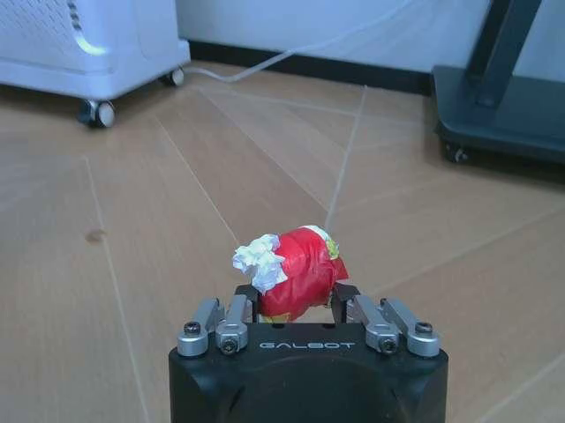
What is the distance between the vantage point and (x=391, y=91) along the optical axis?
953mm

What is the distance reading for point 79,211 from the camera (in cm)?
44.9

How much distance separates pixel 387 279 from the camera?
0.391 m

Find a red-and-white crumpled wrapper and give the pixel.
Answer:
[293,272]

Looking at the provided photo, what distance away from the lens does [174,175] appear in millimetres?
533

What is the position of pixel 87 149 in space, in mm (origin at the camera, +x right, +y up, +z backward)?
(-321, 111, -578)

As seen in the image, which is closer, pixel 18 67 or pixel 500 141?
pixel 500 141

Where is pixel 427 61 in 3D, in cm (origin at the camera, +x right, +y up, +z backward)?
(39.0, 40.4, -89.5)

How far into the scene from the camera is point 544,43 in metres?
0.809

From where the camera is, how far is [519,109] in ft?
2.072

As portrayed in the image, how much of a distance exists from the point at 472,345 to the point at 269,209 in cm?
28.3

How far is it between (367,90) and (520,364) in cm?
78.7

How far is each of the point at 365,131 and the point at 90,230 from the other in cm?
54.6

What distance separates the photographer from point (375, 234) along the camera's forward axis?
1.482ft

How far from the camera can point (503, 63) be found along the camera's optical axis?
1.945ft

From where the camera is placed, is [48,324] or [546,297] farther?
[546,297]

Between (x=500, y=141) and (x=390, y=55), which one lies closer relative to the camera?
(x=500, y=141)

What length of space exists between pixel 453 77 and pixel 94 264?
80.4cm
